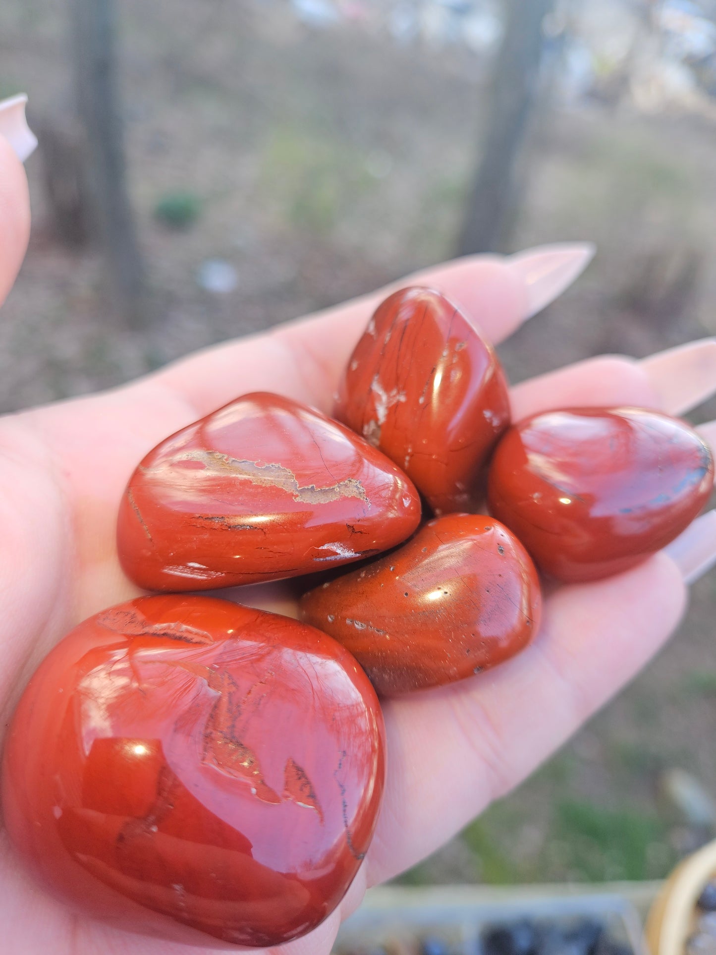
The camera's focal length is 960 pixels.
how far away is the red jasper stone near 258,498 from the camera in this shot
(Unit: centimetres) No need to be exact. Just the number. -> 13
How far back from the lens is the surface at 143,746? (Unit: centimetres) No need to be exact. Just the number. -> 11
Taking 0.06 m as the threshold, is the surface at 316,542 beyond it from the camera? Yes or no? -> Yes.
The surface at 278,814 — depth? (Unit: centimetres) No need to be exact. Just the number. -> 11
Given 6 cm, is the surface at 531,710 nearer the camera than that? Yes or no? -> No.
